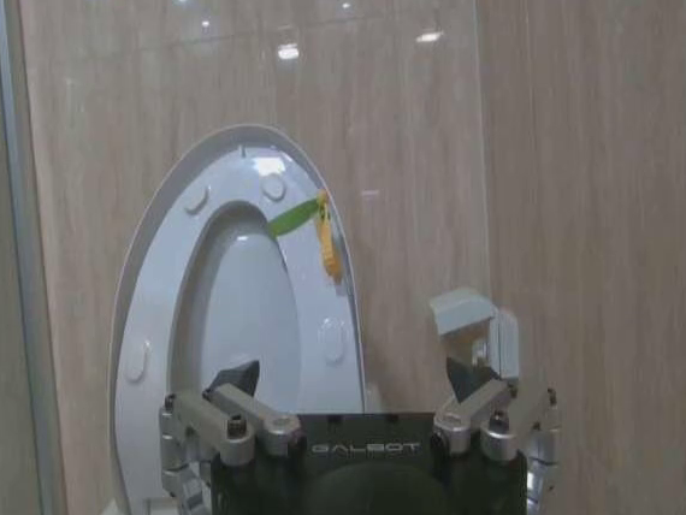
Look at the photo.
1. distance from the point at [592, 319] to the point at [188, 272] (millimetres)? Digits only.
578
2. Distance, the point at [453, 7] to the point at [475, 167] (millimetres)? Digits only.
273
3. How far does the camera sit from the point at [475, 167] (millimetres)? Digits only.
881
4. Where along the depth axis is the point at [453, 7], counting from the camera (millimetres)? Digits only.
865
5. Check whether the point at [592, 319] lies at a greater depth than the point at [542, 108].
Nope.
